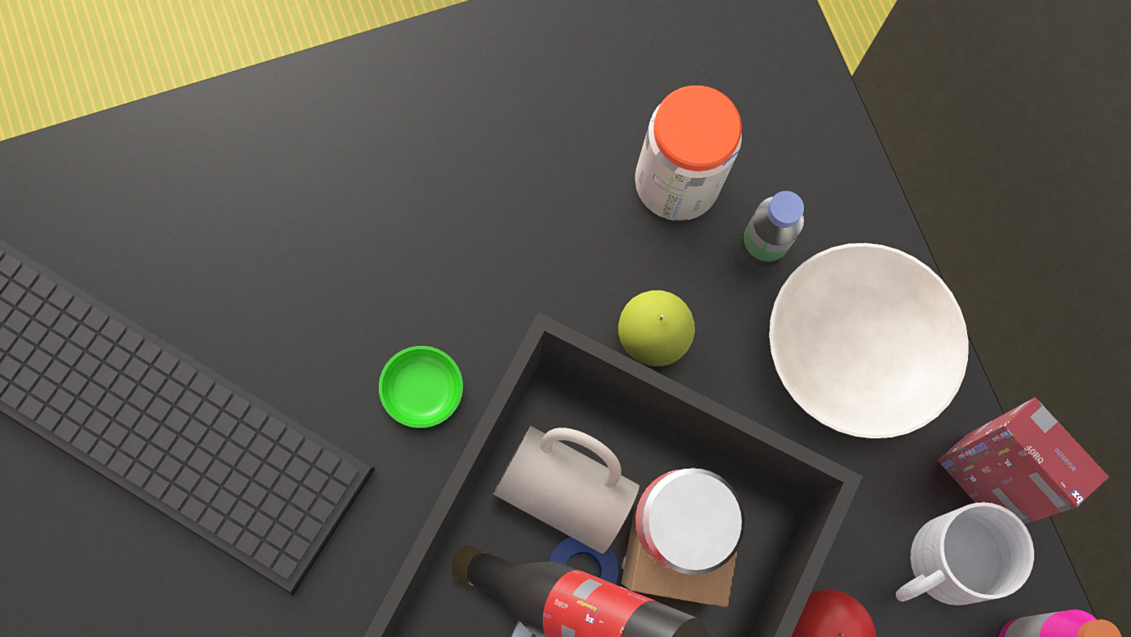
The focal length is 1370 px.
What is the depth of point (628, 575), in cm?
116.2
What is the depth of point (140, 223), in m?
1.276
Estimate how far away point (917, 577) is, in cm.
121.0
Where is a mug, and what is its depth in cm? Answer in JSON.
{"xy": [569, 486], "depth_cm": 114.8}
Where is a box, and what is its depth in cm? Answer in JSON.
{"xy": [1024, 464], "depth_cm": 111.5}
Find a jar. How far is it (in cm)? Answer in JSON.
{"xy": [687, 152], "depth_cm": 117.9}
